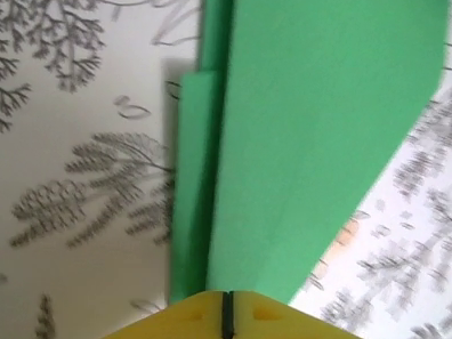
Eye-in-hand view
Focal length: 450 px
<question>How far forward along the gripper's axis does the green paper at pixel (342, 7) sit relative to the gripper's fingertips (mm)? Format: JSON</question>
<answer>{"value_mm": 52}</answer>
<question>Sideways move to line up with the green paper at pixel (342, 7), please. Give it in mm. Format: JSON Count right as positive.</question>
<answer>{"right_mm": 31}</answer>
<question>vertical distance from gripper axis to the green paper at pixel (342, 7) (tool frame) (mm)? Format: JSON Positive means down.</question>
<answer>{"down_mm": -55}</answer>
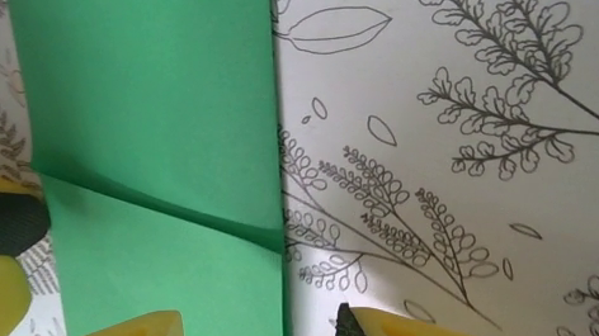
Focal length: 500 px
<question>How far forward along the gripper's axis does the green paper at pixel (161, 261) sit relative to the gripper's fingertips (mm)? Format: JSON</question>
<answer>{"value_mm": 41}</answer>
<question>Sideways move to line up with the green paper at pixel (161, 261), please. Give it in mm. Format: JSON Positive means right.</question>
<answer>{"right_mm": -27}</answer>
